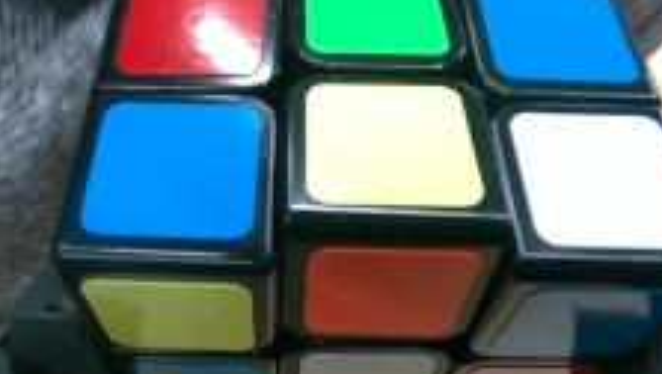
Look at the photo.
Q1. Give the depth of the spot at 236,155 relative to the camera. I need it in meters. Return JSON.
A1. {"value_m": 0.065}

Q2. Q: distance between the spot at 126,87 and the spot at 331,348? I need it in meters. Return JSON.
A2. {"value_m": 0.038}

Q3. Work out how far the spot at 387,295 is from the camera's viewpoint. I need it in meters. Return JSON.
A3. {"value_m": 0.067}

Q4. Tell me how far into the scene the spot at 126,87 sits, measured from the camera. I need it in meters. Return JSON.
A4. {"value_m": 0.068}

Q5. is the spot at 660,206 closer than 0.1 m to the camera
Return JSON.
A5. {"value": true}

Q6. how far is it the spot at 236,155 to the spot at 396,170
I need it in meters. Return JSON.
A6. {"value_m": 0.016}

